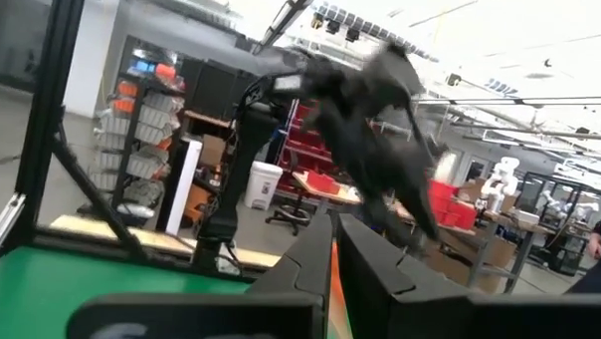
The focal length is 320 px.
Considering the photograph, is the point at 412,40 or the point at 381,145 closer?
the point at 381,145

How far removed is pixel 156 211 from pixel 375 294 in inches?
110.08

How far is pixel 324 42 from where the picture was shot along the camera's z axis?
4.328 metres

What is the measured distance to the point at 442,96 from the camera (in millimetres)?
4756

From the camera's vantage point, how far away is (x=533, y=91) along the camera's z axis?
4293mm

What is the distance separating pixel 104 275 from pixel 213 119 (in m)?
3.374

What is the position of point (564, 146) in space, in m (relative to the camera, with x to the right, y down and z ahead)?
(3.923, -0.347, 4.726)

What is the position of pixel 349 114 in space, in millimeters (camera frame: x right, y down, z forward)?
(56, -63, 368)

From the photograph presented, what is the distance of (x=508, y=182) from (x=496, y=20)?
1737mm

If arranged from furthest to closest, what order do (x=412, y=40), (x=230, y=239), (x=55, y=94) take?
(x=412, y=40), (x=230, y=239), (x=55, y=94)

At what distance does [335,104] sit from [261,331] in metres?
0.369

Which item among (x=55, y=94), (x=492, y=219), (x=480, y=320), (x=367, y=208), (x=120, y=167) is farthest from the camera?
(x=492, y=219)

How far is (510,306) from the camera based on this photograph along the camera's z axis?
3.4 centimetres

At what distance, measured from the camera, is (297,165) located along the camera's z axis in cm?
367.9

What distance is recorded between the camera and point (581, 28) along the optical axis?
315.4cm

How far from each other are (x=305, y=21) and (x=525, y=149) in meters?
3.825

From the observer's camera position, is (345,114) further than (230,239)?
No

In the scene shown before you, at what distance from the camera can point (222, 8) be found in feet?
13.173

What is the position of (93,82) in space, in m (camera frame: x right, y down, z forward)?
(-2.766, -1.161, 4.254)

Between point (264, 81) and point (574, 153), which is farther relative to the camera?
point (574, 153)

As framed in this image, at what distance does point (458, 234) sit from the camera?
3377 millimetres

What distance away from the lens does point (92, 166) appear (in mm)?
2333

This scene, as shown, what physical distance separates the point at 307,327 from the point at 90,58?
5233 millimetres
